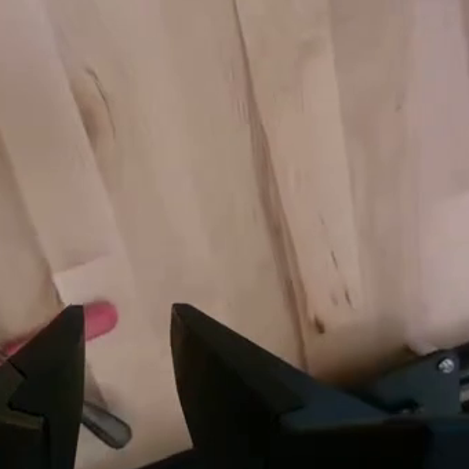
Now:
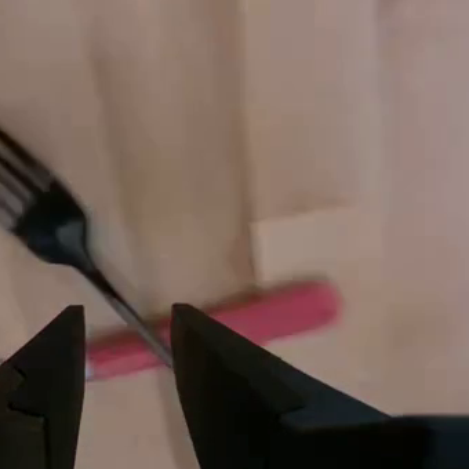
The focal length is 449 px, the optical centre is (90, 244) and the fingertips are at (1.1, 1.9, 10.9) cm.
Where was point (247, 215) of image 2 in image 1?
[45, 272]
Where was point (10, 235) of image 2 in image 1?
out of view
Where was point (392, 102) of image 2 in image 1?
[115, 196]
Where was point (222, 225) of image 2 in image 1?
[32, 280]
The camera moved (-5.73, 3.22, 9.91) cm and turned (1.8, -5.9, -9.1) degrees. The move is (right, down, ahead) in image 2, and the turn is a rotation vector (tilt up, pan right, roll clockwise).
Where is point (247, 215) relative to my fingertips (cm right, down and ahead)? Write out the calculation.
Match in image 1: (45, 272)
Lens distortion: small
Corrected for the turn = (45, 272) rotated by (-1.8, 5.9, 9.1) degrees = (86, 282)
Parallax in x = 86 - 247 = -161 px
Pixels from centre = 86 - 90 = -4 px
Depth = (focal length × move right - pixels from centre × move ahead) / parallax = (449 × (-5.73) - (-4) × 9.91) / (-161) = (-2572.77 - (-39.64)) / (-161) = -2533.13 / (-161) = 15.7 cm
Right of the camera = (x - centre x) × depth / focal length = (247 - 90) × 15.7 / 449 = 5.5 cm
Down from the camera = (y - centre y) × depth / focal length = (215 - 244) × 15.7 / 449 = -1.0 cm
From the fingertips = (right, down, depth) - fingertips = (5.5, -1.0, 15.7) - (1.1, 1.9, 10.9) = (4.4, -2.9, 4.8) cm
Between the fingers? no
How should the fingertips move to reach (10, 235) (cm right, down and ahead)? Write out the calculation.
Match in image 1: out of view, so can't triangulate
Estimated depth ≈ 16.0 cm
Right of the camera = (x - centre x) × depth / focal length = (10 - 90) × 16.0 / 449 = -2.9 cm
Down from the camera = (y - centre y) × depth / focal length = (235 - 244) × 16.0 / 449 = -0.3 cm
From the fingertips = (right, down, depth) - fingertips = (-2.9, -0.3, 16.0) - (1.1, 1.9, 10.9) = (-4.0, -2.2, 5.1) cm
Between the fingers? no
